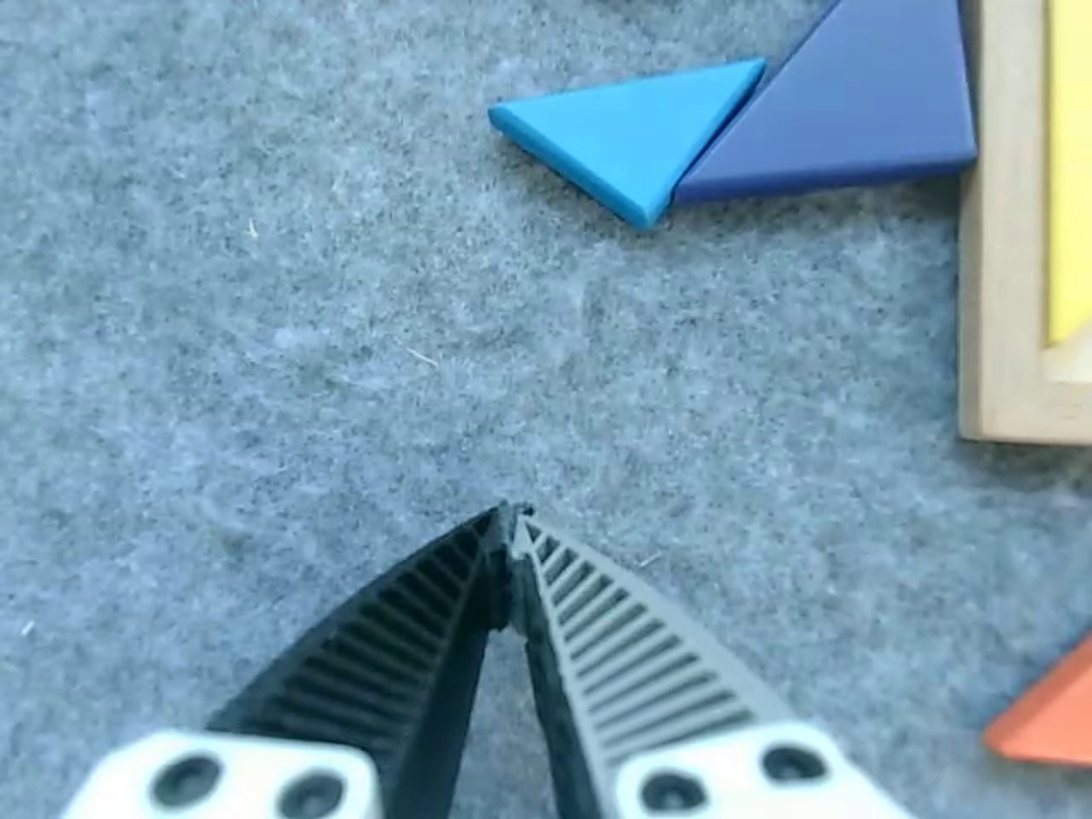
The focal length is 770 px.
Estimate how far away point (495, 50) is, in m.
0.138
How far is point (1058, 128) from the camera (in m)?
0.114
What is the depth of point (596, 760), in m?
0.077
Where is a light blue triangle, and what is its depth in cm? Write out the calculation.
Location: (642, 130)
Endpoints: (625, 82), (650, 225)
Size in the image = √((650 − 625)² + (225 − 82)²) = 145 px
Real size ≈ 2.4 cm
Distance from the camera = focal length × real size ÷ size in the image = 770 × 2.4 ÷ 145 = 12.7 cm
